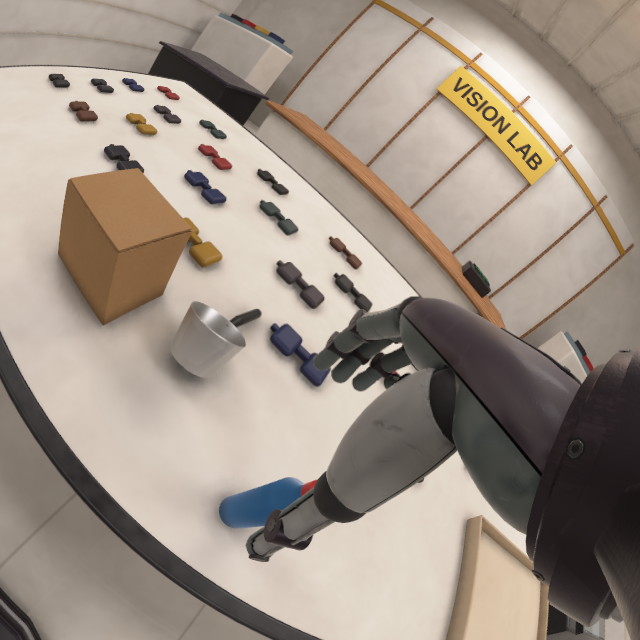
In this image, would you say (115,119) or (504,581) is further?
(115,119)

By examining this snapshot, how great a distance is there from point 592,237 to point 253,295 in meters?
4.72

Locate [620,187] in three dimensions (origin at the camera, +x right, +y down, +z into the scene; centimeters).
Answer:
(437.9, -193.1, 259.7)

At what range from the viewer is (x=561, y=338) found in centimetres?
325.4

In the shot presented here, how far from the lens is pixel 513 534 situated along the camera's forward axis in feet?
2.54

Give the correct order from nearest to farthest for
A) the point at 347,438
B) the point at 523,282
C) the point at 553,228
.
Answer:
1. the point at 347,438
2. the point at 553,228
3. the point at 523,282

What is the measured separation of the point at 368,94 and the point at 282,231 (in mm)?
3882

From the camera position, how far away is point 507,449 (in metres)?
0.05

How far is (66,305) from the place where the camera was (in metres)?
0.37

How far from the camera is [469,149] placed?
328.7 centimetres

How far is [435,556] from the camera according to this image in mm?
530

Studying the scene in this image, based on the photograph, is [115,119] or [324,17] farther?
[324,17]

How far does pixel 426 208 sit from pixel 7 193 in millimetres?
4300

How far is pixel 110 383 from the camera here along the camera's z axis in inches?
14.49

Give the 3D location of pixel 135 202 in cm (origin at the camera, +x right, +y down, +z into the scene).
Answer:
(-27.7, -17.7, 37.9)

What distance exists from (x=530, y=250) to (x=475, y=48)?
2956mm

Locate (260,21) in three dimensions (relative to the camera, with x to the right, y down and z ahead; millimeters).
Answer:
(-1044, -5237, 3466)

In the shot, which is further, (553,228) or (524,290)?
(524,290)

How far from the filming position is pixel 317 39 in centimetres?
339.7

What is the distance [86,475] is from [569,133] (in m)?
5.28

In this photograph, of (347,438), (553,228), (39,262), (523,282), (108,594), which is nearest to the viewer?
(347,438)

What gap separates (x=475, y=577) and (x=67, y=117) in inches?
68.23

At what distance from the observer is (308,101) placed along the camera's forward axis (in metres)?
3.78
